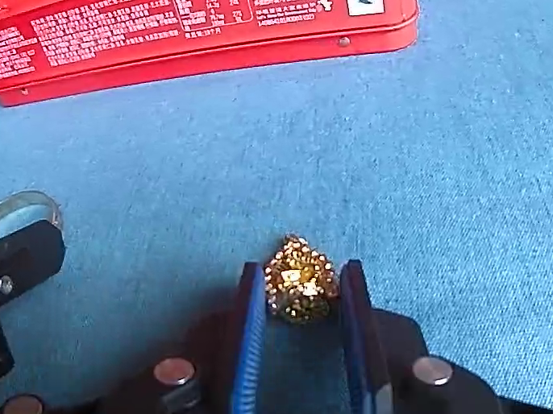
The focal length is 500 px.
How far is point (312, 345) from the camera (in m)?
0.118
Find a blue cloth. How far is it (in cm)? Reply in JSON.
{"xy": [522, 192], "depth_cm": 14.2}
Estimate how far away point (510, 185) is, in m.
0.146
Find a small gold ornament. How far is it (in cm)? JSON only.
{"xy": [298, 272], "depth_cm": 12.5}
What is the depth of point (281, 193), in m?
0.161
